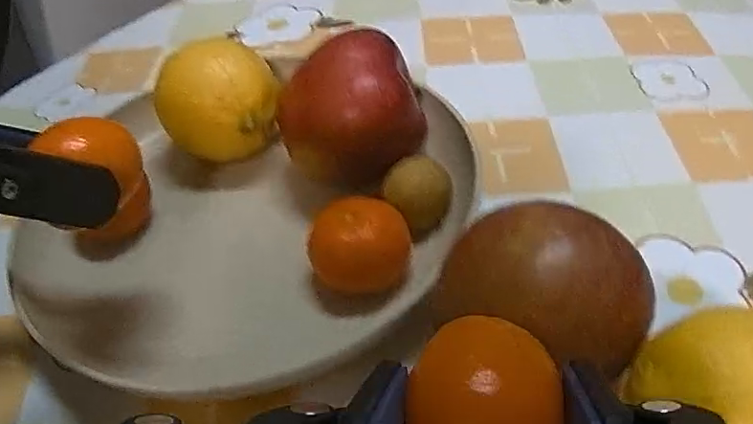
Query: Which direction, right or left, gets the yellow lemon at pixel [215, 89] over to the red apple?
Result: right
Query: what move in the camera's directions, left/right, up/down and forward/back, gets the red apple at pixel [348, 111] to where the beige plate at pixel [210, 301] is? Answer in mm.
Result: left: 52 mm, down: 70 mm and back: 8 mm
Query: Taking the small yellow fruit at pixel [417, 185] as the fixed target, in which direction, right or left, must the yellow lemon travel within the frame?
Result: right
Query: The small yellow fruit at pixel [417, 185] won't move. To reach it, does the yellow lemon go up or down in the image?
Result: down
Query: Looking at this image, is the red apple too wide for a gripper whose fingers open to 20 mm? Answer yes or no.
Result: yes
